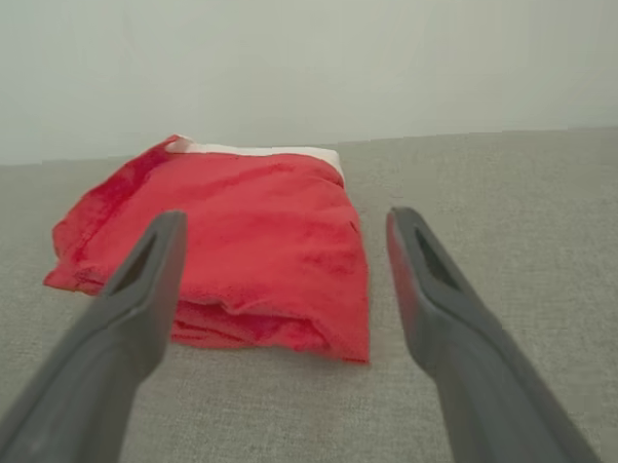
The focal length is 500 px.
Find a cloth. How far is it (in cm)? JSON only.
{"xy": [275, 277], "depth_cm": 22.8}
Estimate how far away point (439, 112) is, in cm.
61.1
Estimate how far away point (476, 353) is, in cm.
7.5
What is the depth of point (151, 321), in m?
0.087
